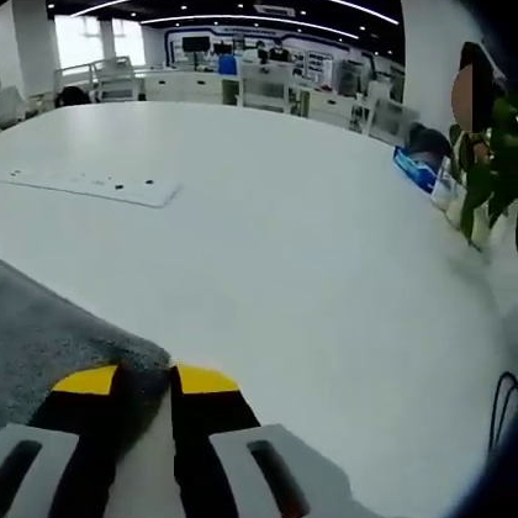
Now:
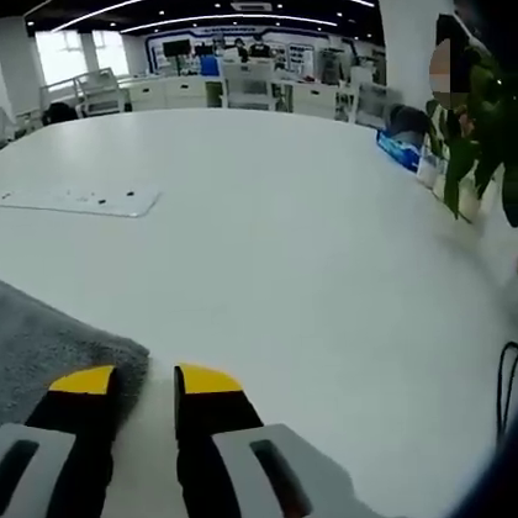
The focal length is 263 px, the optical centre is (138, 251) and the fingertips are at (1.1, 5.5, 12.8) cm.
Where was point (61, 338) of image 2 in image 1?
[72, 334]
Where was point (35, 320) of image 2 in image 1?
[42, 310]
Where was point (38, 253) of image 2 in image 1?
[47, 235]
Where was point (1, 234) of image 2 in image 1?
[7, 212]
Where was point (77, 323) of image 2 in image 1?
[90, 318]
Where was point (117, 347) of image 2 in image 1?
[139, 351]
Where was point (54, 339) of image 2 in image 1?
[65, 334]
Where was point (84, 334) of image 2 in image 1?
[99, 332]
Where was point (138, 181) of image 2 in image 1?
[155, 171]
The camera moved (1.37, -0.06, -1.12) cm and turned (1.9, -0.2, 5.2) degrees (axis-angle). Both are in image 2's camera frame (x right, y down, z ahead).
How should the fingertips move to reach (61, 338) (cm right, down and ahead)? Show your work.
Same point in image 1: (72, 334)
Lens distortion: too large to triangulate
Depth ≈ 15.6 cm
Right of the camera ≈ -5.0 cm
Down from the camera ≈ 5.6 cm
From the fingertips = (right, down, depth) − fingertips = (-5.0, 5.6, 15.6) − (1.1, 5.5, 12.8) = (-6.1, 0.1, 2.8) cm
Between the fingers? no
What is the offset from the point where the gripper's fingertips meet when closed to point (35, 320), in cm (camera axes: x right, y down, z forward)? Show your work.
Same point in image 1: (42, 310)
Lens distortion: too large to triangulate
Depth ≈ 17.2 cm
Right of the camera ≈ -7.4 cm
Down from the camera ≈ 4.9 cm
From the fingertips = (right, down, depth) − fingertips = (-7.4, 4.9, 17.2) − (1.1, 5.5, 12.8) = (-8.5, -0.6, 4.4) cm
Between the fingers? no
